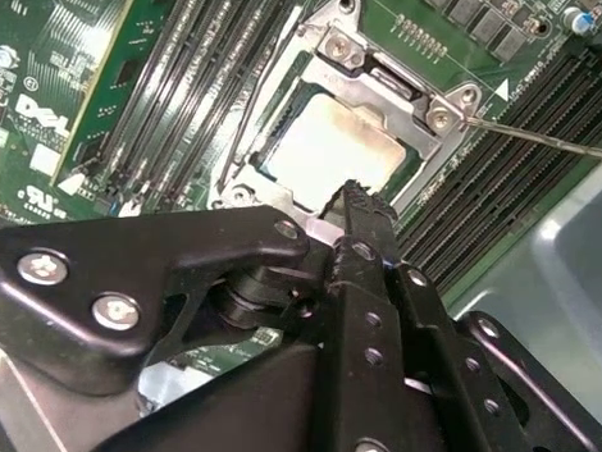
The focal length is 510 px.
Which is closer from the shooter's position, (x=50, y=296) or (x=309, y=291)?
(x=50, y=296)

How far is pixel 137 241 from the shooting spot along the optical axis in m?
0.09

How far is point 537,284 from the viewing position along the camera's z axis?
0.658 ft

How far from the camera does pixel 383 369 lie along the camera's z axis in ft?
0.26

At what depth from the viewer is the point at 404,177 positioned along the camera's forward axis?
202 millimetres

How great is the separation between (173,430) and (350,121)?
0.15 metres

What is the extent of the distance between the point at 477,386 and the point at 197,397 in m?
0.05

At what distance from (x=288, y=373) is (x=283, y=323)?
3.4cm

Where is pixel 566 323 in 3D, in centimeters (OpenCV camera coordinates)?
(9.6, 3.5, 17.8)

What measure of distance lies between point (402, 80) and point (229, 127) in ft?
0.22

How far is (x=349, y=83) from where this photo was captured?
0.18 m

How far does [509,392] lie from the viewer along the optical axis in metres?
0.10

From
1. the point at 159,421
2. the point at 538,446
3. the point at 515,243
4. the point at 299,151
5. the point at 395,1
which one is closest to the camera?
the point at 159,421

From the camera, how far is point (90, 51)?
18.7 centimetres

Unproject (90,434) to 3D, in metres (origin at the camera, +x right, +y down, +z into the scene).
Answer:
(-0.026, 0.026, 0.063)

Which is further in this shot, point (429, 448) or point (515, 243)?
point (515, 243)

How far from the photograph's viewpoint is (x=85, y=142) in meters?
0.18

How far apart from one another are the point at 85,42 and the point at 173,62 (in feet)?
0.11

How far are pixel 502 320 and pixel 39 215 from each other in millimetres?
203

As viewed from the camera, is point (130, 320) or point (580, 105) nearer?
point (130, 320)

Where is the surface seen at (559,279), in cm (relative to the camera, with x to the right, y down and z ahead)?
(10.1, 2.1, 19.3)

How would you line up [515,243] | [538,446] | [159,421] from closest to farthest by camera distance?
1. [159,421]
2. [538,446]
3. [515,243]

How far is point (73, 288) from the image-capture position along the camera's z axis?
0.07 m
